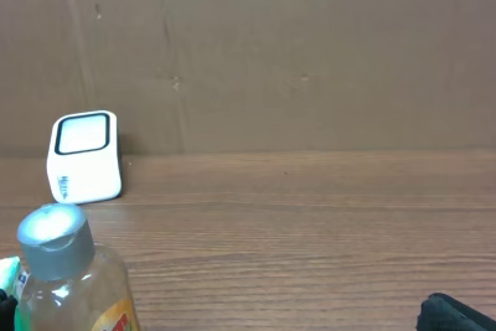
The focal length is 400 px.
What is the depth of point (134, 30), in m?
0.588
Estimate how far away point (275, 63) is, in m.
0.579
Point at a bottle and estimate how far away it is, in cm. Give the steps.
Location: (77, 304)
Opposite edges: (23, 313), (129, 290)
Span in pixels = √((129 − 23)² + (313 − 290)²) = 108 px
Actual span ≈ 5.1 cm
Depth = focal length × actual span / span in pixels = 400 × 5.1 / 108 = 18.9 cm
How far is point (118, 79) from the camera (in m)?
0.626
